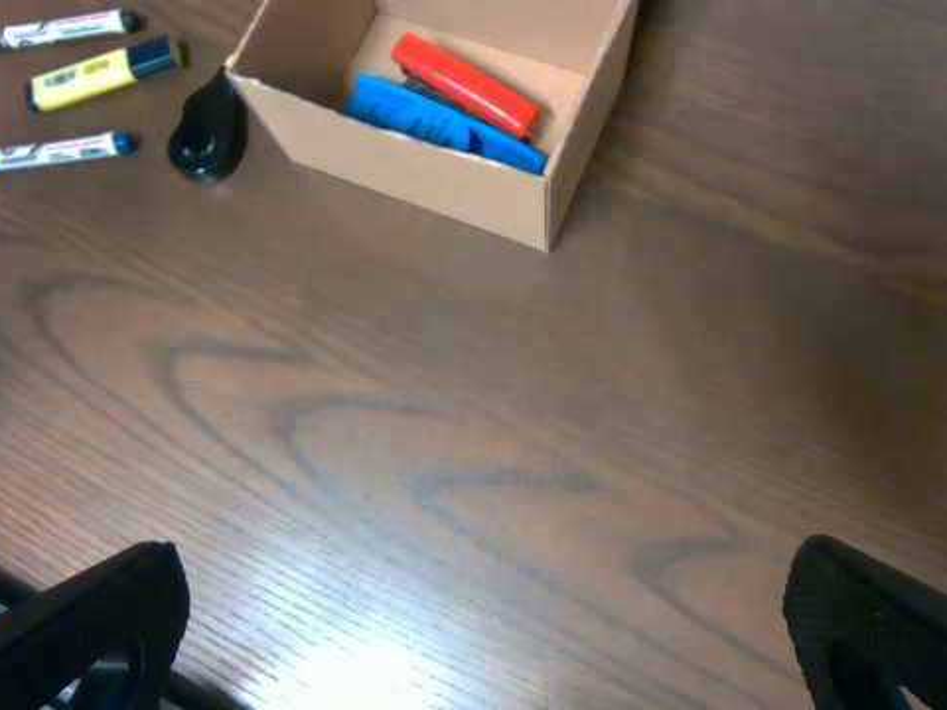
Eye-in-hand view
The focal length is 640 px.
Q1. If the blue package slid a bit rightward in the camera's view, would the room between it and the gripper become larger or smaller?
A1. smaller

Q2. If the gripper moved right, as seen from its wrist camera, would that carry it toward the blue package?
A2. no

